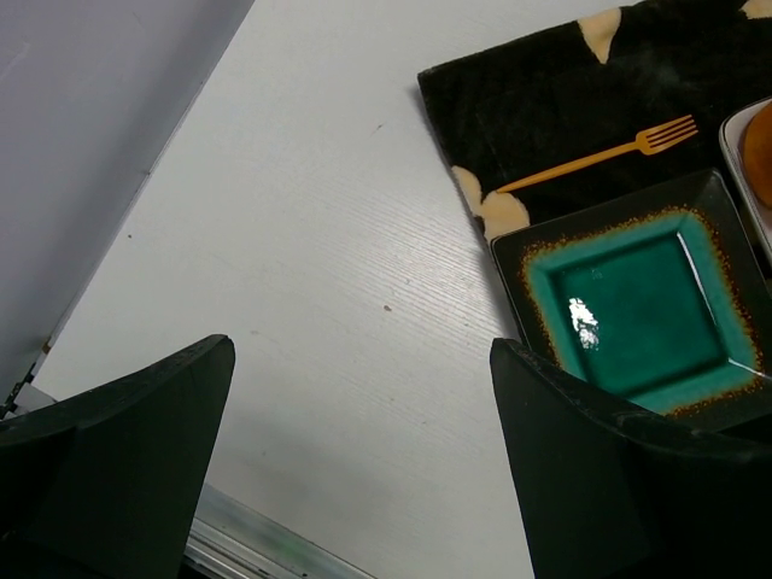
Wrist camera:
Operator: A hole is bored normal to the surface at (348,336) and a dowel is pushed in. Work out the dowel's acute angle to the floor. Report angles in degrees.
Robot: About 90°.
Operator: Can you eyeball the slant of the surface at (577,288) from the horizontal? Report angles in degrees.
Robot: About 2°.
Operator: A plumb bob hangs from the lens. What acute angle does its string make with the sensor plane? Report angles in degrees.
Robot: About 83°.
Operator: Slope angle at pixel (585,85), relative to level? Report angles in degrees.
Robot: About 2°.
